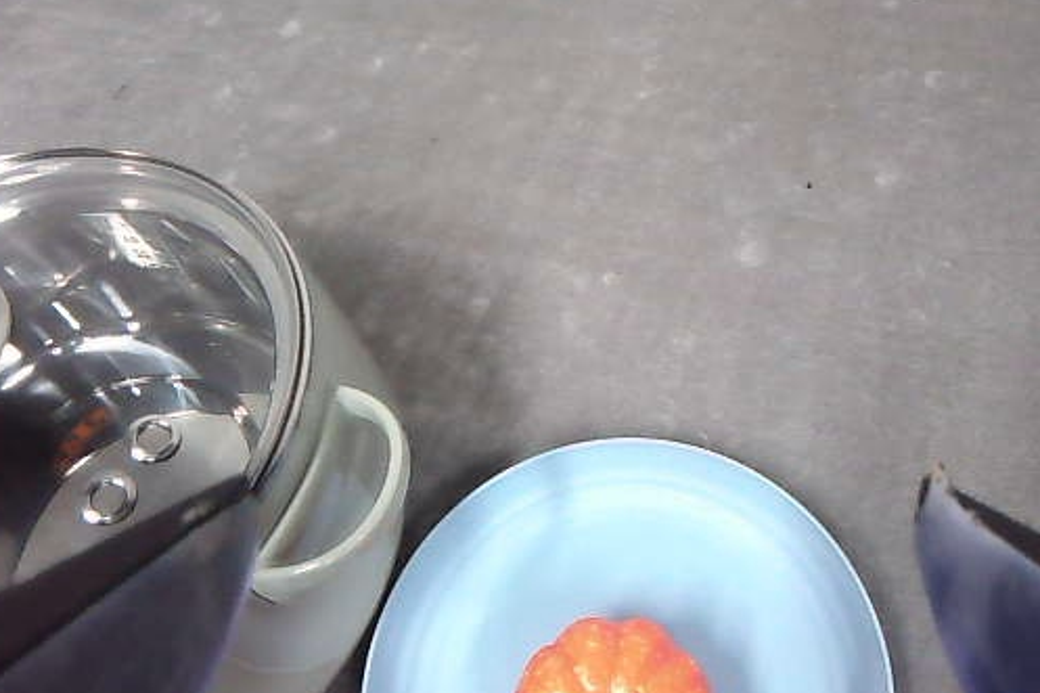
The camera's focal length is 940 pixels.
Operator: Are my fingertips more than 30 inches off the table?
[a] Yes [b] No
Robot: [b]
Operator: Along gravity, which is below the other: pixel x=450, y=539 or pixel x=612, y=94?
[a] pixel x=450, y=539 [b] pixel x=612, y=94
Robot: [b]
